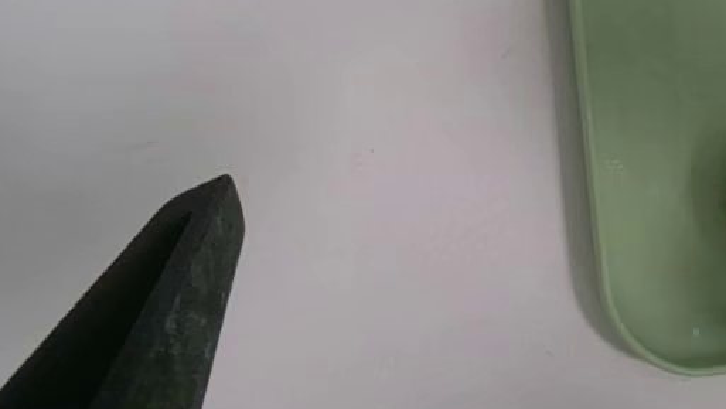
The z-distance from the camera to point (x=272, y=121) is 31.4 centimetres.
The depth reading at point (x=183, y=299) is 10.3 centimetres.
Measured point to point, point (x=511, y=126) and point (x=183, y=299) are 22.8 centimetres apart.
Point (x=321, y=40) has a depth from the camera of 31.8 centimetres.
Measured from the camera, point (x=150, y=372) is 9.3 centimetres away.
